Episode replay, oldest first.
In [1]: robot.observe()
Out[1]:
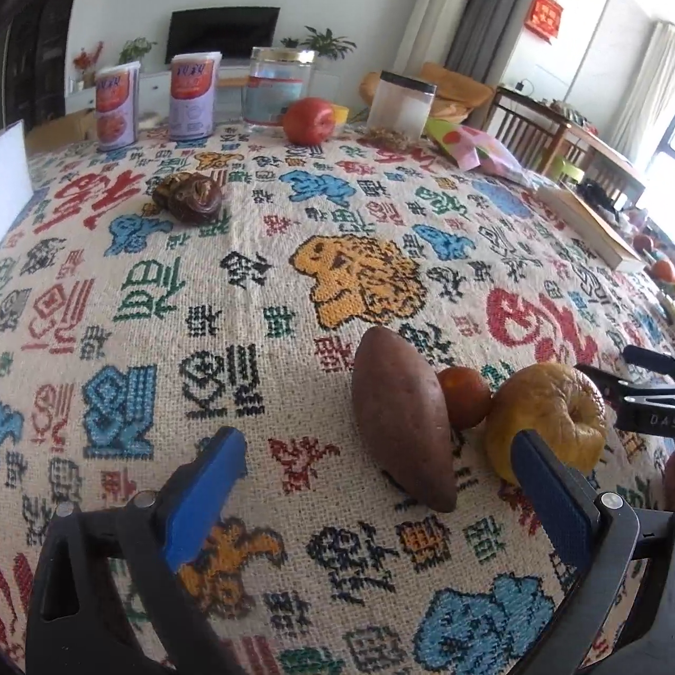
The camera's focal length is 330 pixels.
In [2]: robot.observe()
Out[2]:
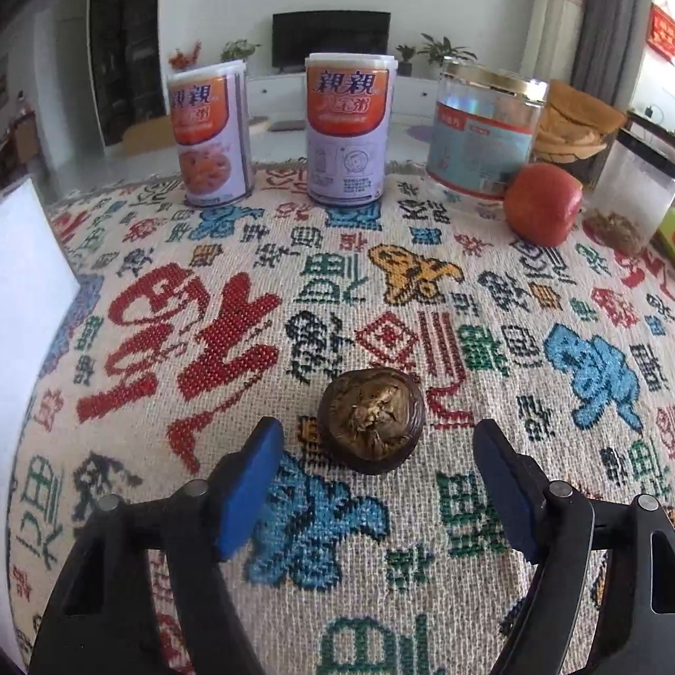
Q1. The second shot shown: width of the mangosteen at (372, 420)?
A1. Something like 3.9 centimetres.

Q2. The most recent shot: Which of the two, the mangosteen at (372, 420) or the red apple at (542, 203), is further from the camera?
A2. The red apple, I'd say.

